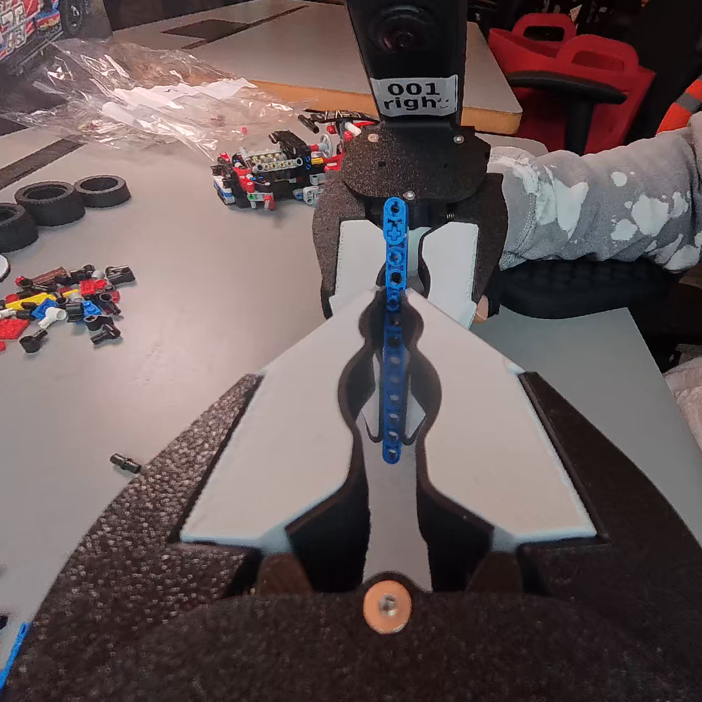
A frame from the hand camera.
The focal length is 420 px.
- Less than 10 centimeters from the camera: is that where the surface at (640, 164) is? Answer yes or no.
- No.
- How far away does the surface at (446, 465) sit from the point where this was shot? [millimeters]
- Approx. 74 millimeters.
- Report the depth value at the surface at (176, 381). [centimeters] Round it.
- Approx. 27 centimeters.
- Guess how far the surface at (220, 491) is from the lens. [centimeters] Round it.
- Approx. 7 centimeters.
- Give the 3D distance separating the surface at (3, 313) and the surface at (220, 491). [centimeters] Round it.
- Approx. 30 centimeters.
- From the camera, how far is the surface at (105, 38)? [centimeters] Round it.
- Approx. 60 centimeters.
